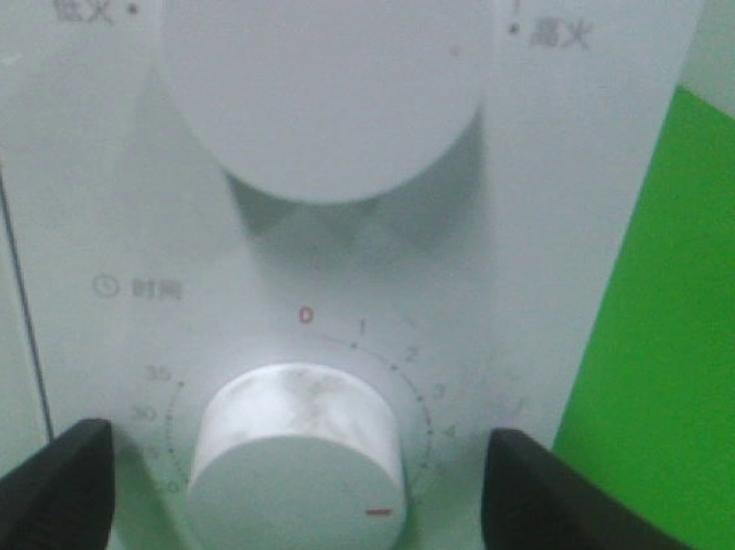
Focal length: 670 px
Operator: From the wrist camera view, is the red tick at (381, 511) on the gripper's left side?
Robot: nope
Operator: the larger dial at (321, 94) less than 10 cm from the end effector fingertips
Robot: yep
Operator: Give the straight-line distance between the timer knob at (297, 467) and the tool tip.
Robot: about 0.014 m
